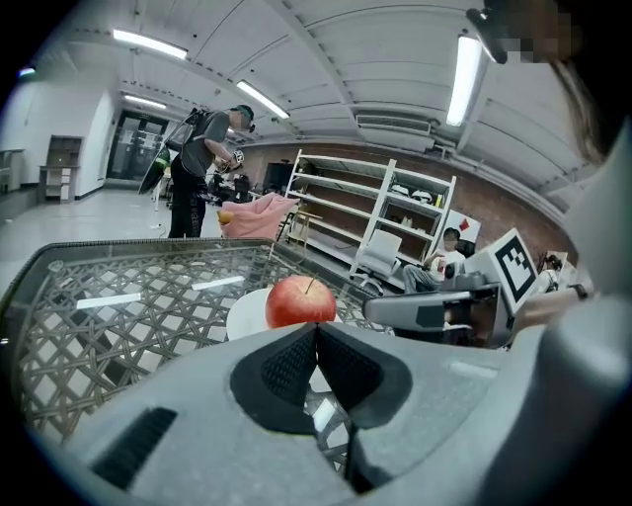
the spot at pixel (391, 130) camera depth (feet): 7
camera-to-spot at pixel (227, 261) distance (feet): 1
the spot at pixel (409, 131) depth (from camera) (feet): 6
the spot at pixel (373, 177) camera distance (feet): 10
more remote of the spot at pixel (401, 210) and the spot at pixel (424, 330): spot at pixel (401, 210)
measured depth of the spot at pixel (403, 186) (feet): 8
